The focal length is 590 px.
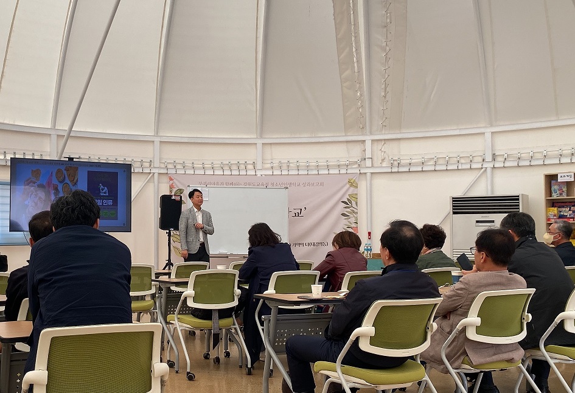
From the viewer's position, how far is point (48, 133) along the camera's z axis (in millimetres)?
9562

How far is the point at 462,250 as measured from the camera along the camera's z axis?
30.6ft

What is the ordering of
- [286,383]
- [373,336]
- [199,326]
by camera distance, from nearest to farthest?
[373,336], [286,383], [199,326]

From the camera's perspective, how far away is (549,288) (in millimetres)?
4008

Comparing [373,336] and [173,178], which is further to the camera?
[173,178]

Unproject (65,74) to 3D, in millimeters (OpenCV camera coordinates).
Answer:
(-3588, -1971, 9477)

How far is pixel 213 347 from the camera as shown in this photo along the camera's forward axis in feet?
19.6

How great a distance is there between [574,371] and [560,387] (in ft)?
2.09

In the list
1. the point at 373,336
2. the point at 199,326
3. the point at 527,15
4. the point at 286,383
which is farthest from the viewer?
the point at 527,15

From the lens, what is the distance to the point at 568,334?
4.01 metres

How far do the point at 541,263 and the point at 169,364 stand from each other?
3.45 meters

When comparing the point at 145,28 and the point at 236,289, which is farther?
the point at 145,28

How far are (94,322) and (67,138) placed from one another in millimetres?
6637

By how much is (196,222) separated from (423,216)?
4.04 meters

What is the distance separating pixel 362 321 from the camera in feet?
9.87

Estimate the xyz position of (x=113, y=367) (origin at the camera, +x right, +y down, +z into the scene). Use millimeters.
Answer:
(-673, 663, 2270)

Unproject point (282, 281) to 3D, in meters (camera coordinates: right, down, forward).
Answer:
(-0.05, 0.76, 5.22)

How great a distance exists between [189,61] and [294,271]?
596 centimetres

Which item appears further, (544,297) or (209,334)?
(209,334)

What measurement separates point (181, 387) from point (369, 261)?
4458mm

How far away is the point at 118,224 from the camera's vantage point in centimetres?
919

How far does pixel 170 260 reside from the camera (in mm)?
9398

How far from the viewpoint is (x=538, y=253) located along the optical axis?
162 inches
